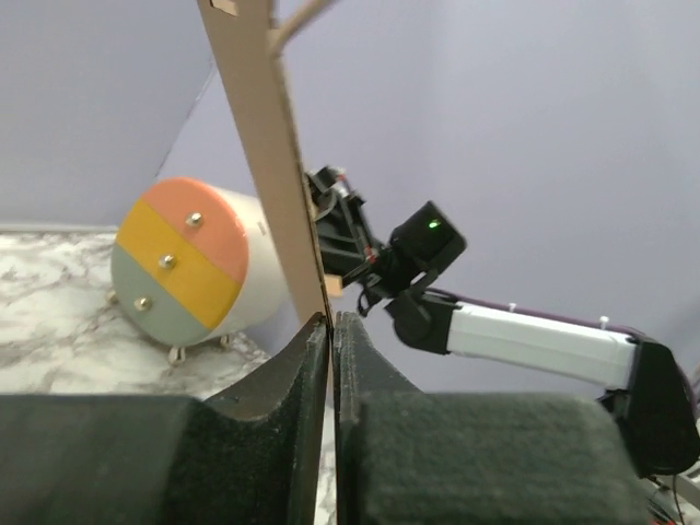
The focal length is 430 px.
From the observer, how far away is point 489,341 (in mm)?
454

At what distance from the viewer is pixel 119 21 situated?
2.132 ft

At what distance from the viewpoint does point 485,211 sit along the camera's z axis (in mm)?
748

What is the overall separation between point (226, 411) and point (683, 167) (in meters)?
0.816

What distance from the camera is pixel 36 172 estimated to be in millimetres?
689

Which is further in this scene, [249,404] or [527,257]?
[527,257]

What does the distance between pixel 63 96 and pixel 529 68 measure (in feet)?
2.435

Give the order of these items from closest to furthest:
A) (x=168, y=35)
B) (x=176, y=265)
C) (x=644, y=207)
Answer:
(x=176, y=265) < (x=644, y=207) < (x=168, y=35)

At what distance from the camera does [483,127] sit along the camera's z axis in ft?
2.409

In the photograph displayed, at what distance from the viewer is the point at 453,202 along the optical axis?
0.762 metres

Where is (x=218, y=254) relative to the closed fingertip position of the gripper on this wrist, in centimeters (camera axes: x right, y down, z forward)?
(-18.1, -3.8, 44.4)

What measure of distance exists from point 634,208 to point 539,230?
0.479ft

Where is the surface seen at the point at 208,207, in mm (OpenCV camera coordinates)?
(-203, -85, 598)

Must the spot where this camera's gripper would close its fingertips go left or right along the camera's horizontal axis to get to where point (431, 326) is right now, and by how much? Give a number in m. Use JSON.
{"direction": "right", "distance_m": 0.092}

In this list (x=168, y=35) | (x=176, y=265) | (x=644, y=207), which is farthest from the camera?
(x=168, y=35)

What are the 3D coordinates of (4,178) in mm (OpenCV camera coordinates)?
(-537, -138, 652)

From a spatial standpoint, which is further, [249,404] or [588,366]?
[588,366]

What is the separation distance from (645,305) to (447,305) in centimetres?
43.9

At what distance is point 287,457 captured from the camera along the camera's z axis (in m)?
0.067

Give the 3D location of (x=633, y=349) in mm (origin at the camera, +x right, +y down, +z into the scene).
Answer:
(272, 79, 413)

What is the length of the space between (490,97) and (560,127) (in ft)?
0.410

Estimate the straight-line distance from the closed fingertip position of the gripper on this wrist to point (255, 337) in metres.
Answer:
0.749

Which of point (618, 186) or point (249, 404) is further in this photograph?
point (618, 186)

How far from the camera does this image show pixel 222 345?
0.760 metres

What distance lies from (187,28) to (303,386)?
857 millimetres

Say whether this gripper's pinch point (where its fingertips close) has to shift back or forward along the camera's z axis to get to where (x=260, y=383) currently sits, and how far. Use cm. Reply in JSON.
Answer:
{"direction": "back", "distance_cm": 6.5}

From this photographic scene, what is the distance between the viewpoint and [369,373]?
0.295 ft
